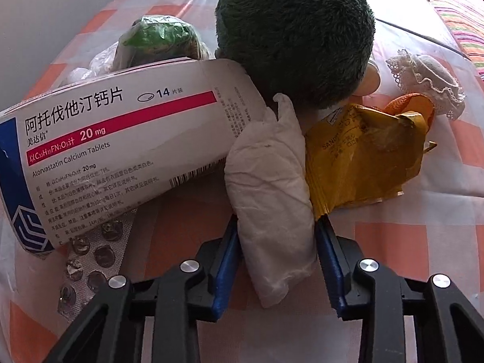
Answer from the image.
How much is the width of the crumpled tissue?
33 millimeters
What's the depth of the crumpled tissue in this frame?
100 millimeters
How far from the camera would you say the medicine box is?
92 millimeters
